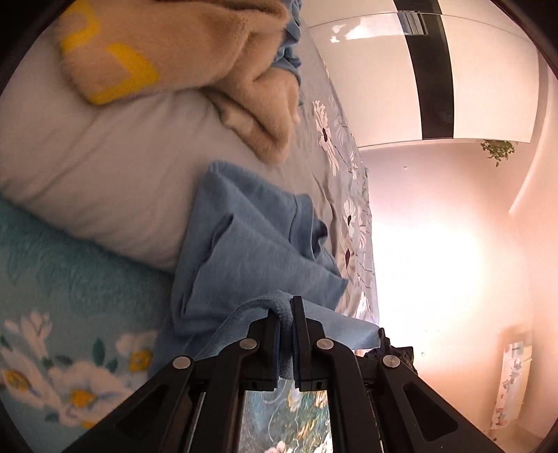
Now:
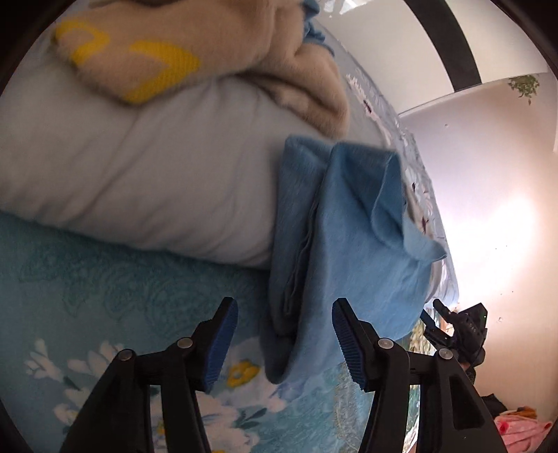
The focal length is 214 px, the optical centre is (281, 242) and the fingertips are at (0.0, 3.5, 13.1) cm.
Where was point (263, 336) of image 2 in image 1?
[163, 330]
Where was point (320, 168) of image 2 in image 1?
[233, 196]
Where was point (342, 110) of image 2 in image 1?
[282, 140]
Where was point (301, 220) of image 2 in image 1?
[205, 239]
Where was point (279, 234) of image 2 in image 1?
[185, 247]
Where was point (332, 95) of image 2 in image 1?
[276, 124]
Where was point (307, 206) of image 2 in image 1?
[212, 228]
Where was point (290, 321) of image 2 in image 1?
[186, 322]
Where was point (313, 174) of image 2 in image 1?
[225, 201]
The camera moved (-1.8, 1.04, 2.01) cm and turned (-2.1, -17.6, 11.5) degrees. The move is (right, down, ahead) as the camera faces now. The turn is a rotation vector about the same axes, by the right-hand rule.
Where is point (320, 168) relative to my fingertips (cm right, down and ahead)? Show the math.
Same point in image 1: (233, 196)
Lens distortion: too large to triangulate
Estimated depth ~ 13.9 cm
Right of the camera ~ 2.7 cm
Down from the camera ~ -5.1 cm
Offset = (right, down, depth) - fingertips = (2.7, -5.1, 13.9) - (0.0, 3.5, 13.1) = (2.7, -8.6, 0.8) cm
Between the fingers? no
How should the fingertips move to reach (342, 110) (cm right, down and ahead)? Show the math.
Same point in image 1: (282, 140)
Lens distortion: too large to triangulate
Estimated depth ~ 17.5 cm
Right of the camera ~ 6.1 cm
Down from the camera ~ -12.9 cm
Offset = (right, down, depth) - fingertips = (6.1, -12.9, 17.5) - (0.0, 3.5, 13.1) = (6.1, -16.4, 4.4) cm
Between the fingers? no
